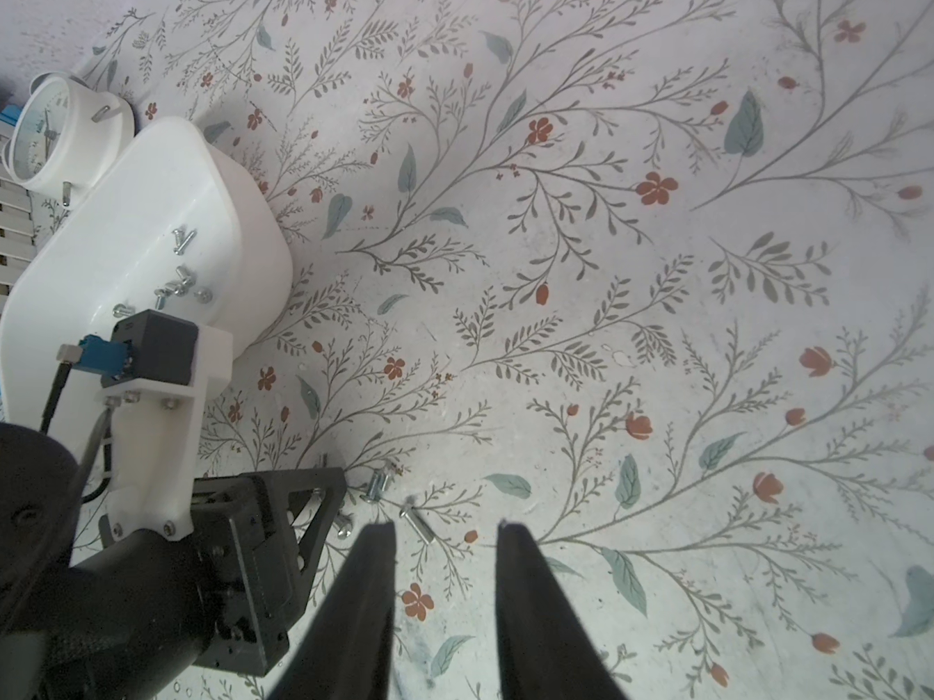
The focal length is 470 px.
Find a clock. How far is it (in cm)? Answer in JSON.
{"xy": [75, 123], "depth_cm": 40.6}
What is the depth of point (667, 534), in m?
0.221
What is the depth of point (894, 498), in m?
0.191
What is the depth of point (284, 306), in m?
0.341
